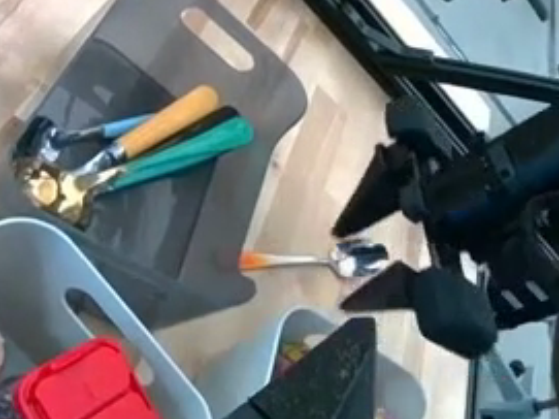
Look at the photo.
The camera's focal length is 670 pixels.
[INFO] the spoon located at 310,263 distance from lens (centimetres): 54
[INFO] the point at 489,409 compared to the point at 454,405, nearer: point at 454,405
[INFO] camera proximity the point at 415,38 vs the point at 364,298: point at 364,298
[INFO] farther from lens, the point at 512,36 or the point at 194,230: point at 512,36
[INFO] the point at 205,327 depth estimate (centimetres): 45
